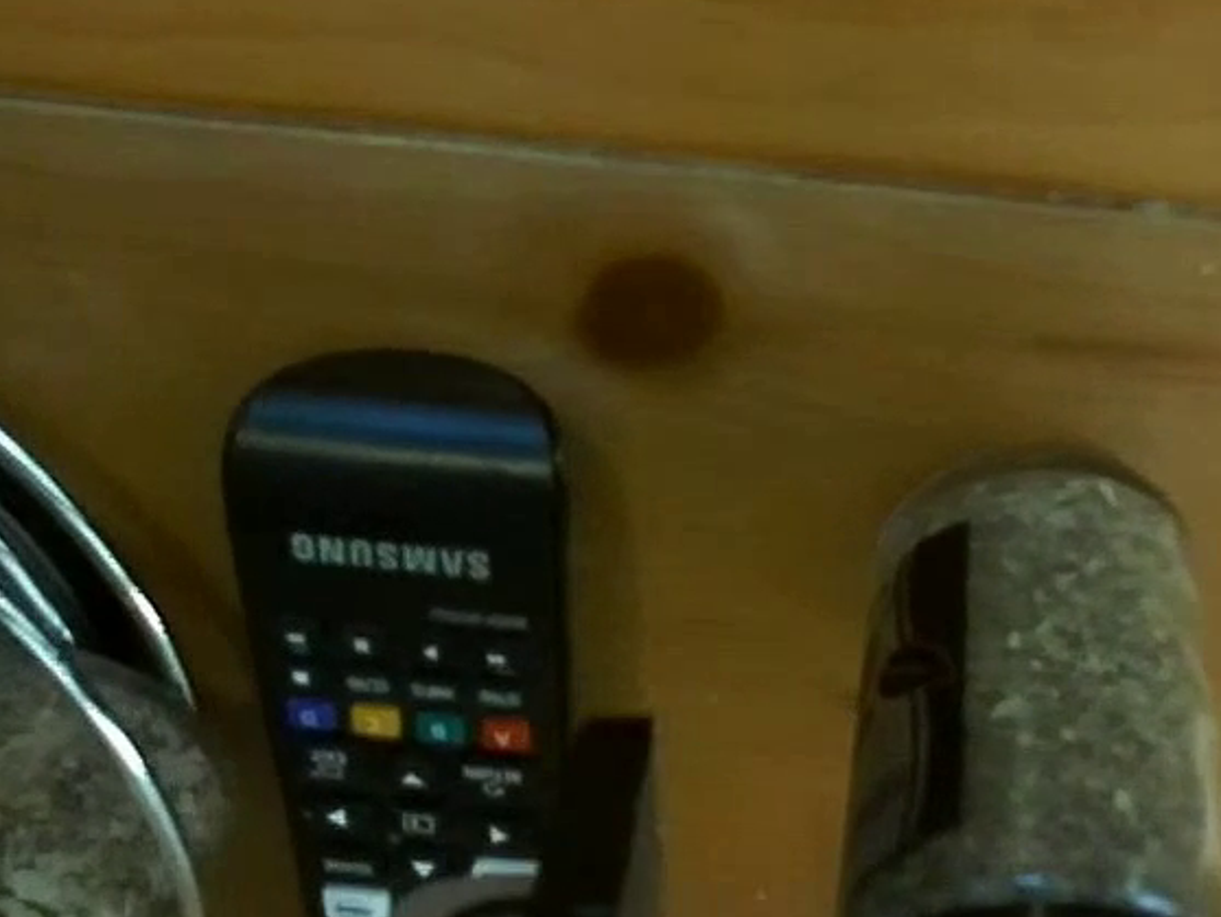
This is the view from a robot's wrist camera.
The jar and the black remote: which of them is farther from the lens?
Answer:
the black remote
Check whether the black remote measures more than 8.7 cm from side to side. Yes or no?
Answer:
no
